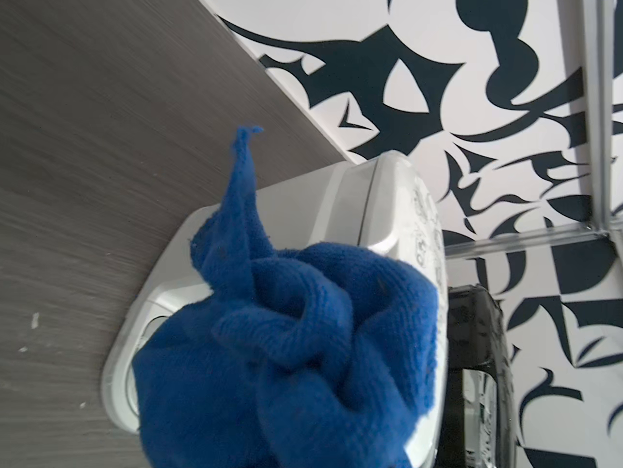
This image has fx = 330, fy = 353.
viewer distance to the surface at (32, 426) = 230 mm
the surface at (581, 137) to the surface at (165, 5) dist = 701 mm
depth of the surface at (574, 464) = 684 mm
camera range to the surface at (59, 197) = 263 mm
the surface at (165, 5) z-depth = 370 mm
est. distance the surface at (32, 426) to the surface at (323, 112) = 528 mm
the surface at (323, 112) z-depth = 588 mm
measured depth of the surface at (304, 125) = 543 mm
